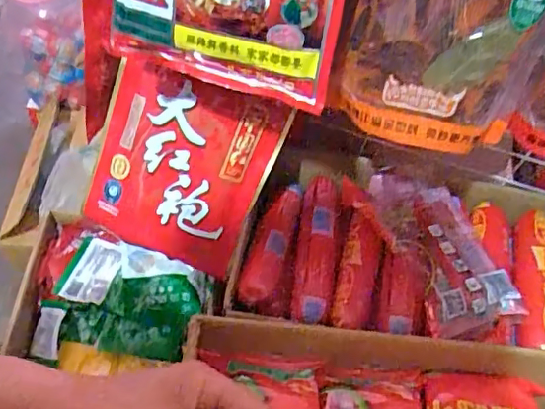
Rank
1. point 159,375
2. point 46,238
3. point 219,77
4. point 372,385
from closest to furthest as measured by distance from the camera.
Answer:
point 159,375 < point 219,77 < point 372,385 < point 46,238

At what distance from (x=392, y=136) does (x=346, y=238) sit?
0.16 metres

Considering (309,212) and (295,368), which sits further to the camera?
(309,212)

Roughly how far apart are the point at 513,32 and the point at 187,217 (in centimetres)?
34.3

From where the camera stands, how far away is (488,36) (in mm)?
415

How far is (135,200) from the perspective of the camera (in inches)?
23.07

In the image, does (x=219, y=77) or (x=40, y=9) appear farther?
(x=40, y=9)

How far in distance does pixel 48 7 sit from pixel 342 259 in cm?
80.9

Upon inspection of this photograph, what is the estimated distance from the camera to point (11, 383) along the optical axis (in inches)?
12.84

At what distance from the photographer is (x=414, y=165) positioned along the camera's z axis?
633 millimetres

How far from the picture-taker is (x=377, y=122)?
45.2cm

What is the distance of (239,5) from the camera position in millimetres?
391

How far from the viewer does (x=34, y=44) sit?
1.13 meters

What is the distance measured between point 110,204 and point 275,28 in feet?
0.96

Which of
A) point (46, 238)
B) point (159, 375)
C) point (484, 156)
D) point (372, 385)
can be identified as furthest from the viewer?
point (46, 238)

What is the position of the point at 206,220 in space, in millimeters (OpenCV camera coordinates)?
(-68, 17, 581)

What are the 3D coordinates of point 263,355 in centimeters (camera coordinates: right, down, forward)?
(-0.8, 13.6, 50.8)

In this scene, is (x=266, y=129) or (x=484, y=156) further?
(x=484, y=156)

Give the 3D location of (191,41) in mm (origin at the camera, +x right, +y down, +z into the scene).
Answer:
(-60, -120, 416)

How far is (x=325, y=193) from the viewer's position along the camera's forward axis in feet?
2.04

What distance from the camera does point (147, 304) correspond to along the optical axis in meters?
0.78

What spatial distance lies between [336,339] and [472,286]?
14.3cm

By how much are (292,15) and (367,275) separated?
28.1 cm
